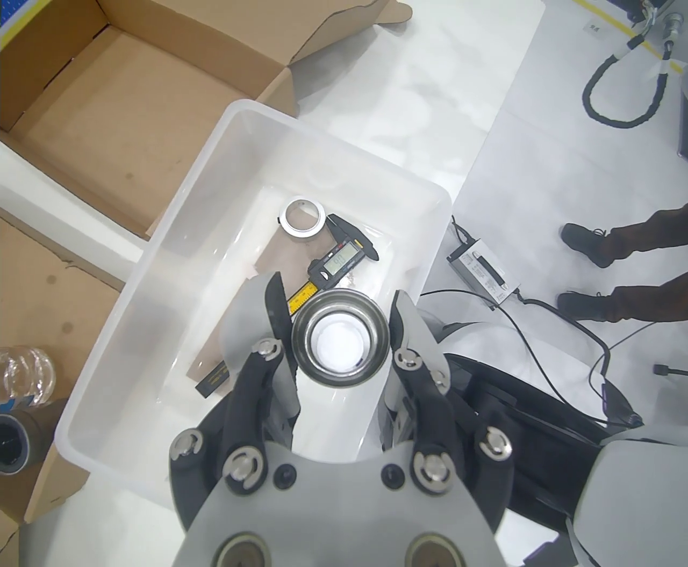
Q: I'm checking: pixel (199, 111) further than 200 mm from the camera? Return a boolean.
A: true
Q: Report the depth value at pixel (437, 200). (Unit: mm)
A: 212 mm
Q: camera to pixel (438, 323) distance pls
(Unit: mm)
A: 1002 mm
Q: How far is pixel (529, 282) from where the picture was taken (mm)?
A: 1045 mm
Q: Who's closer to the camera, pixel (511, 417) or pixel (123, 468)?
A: pixel (123, 468)
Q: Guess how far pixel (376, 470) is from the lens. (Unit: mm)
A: 60 mm
